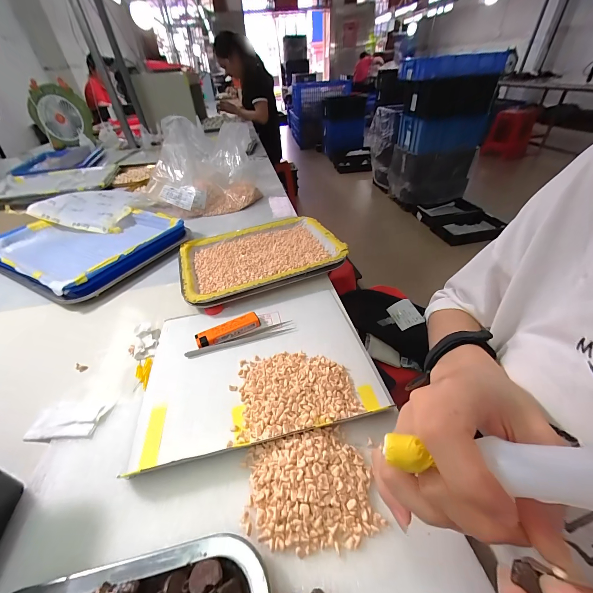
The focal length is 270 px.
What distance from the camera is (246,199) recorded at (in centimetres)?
67.6

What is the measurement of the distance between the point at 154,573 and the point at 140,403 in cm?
14.9

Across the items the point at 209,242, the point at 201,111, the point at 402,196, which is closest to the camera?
the point at 209,242

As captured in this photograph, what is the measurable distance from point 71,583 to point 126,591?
0.139 feet

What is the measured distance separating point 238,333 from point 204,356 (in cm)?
4.8

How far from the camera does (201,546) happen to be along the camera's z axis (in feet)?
0.602

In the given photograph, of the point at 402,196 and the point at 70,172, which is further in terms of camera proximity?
the point at 402,196

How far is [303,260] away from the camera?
17.38 inches

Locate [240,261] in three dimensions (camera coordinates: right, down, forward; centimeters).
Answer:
(-9.3, -5.9, 45.5)

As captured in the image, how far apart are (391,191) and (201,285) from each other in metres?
2.452

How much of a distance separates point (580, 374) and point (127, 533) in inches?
12.82

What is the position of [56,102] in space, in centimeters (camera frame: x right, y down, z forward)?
(-104.4, -84.2, 118.2)

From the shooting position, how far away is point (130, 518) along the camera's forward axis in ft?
0.700

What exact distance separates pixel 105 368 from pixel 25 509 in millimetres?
140

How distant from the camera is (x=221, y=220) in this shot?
2.207 ft

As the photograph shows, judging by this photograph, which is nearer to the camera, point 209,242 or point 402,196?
point 209,242

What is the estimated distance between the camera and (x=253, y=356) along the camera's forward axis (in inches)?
12.49

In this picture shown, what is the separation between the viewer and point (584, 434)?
0.481 feet

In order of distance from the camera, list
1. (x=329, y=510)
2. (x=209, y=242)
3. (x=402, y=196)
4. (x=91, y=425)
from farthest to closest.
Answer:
(x=402, y=196) → (x=209, y=242) → (x=91, y=425) → (x=329, y=510)

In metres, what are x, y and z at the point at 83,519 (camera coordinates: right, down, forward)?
(-0.166, 0.174, 0.213)

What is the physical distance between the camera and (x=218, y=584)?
0.163m

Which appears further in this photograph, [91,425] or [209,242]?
[209,242]

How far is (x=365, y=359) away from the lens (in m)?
0.312
